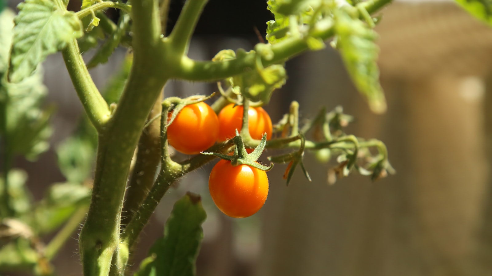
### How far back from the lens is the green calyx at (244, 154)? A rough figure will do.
261 millimeters

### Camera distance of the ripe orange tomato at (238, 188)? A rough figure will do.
263 millimeters

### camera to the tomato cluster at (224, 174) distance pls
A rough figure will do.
266 millimeters

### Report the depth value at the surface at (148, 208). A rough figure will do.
265 millimeters

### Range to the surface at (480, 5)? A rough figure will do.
221 millimeters

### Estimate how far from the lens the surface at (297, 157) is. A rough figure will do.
278 millimeters

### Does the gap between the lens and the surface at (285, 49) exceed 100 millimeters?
yes

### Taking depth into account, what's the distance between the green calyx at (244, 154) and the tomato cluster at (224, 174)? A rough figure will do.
14 millimeters

